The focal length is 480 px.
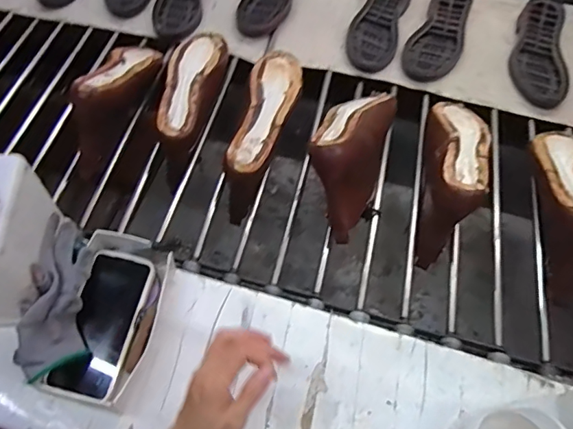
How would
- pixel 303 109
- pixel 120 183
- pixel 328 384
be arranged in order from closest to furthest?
pixel 328 384 < pixel 120 183 < pixel 303 109

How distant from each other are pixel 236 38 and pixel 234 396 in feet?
2.276

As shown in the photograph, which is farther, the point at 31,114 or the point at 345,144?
the point at 31,114

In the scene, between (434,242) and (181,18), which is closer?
(434,242)

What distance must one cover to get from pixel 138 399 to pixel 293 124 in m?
0.617

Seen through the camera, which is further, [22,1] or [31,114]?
[22,1]

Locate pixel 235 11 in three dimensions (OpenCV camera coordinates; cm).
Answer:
(-10.2, -40.6, 94.7)

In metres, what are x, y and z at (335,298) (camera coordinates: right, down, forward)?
(0.081, 0.139, 0.797)

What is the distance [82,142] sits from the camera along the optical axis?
28.04 inches

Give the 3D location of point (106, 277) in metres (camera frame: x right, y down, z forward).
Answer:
(-0.218, 0.077, 0.558)

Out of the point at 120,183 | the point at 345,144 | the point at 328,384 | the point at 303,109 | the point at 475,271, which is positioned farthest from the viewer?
the point at 303,109

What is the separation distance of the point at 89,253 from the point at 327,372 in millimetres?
311

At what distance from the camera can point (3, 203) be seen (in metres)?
0.444

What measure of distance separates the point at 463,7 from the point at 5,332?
3.121ft

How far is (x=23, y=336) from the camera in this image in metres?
0.464

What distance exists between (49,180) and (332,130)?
43.3cm

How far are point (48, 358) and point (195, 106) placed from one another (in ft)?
1.387

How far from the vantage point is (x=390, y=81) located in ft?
2.845

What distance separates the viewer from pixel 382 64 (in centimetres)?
87.8

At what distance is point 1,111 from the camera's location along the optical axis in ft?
2.549

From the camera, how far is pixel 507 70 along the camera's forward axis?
89.1 cm

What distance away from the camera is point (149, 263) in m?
0.573

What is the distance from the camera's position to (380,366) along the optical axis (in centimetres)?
56.1
